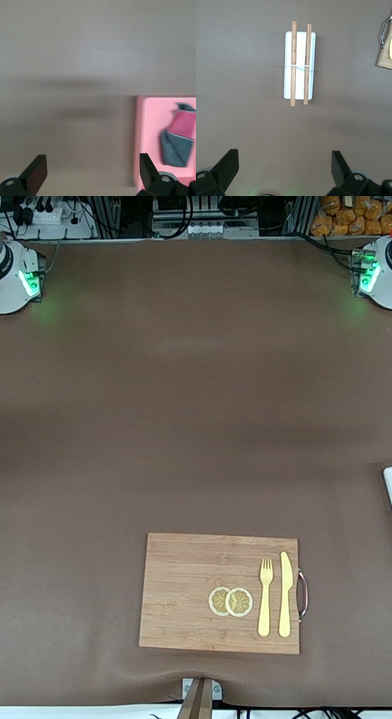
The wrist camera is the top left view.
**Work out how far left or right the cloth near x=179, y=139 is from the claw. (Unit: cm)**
25.1 centimetres to the right.

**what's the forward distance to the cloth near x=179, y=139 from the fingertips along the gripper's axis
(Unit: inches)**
12.6 inches.

